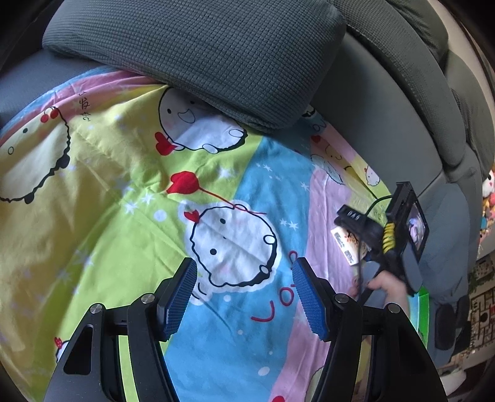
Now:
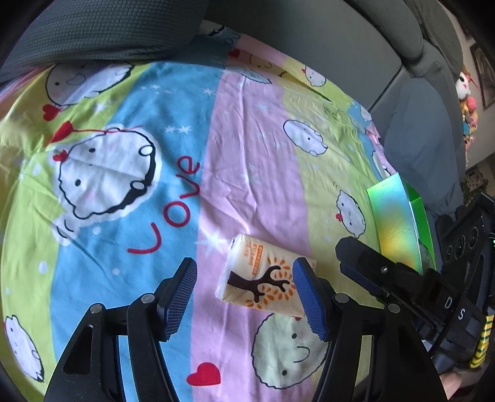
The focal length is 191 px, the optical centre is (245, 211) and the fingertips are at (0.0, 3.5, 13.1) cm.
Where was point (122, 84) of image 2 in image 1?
[241, 153]
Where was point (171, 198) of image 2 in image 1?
[284, 285]
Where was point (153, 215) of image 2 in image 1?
[273, 296]
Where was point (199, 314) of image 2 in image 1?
[287, 363]
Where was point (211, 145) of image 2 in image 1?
[309, 244]
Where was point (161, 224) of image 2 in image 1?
[277, 303]
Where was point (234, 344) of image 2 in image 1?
[299, 384]
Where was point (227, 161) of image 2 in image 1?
[317, 259]
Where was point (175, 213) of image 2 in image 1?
[285, 296]
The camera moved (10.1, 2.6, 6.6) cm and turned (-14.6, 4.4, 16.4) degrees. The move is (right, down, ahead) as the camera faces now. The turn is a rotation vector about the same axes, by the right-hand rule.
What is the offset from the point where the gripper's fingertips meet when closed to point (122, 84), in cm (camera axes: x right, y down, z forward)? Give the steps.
In image 1: (241, 153)
Lens distortion: too large to triangulate
Depth by eye ≈ 16.8 cm
Right of the camera ≈ -15.9 cm
Down from the camera ≈ -16.5 cm
Offset = (right, down, depth) − fingertips = (-15.9, -16.5, 16.8) − (0.0, 3.5, 13.1) = (-15.9, -20.0, 3.7) cm
Between the fingers? no
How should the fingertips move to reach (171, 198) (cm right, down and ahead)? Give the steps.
In image 1: (284, 285)
Lens distortion: too large to triangulate
Depth by eye ≈ 14.7 cm
Right of the camera ≈ -6.0 cm
Down from the camera ≈ -1.0 cm
Offset = (right, down, depth) − fingertips = (-6.0, -1.0, 14.7) − (0.0, 3.5, 13.1) = (-6.0, -4.5, 1.6) cm
Between the fingers? no
